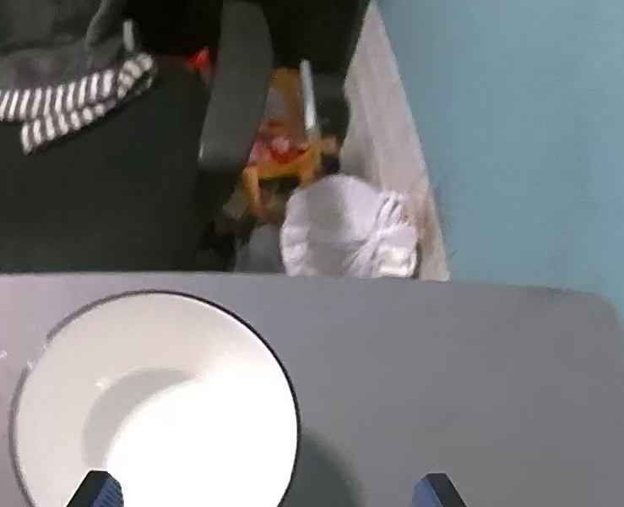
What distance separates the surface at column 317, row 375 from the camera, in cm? 28
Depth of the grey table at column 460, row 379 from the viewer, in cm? 30
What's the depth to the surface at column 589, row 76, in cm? 39
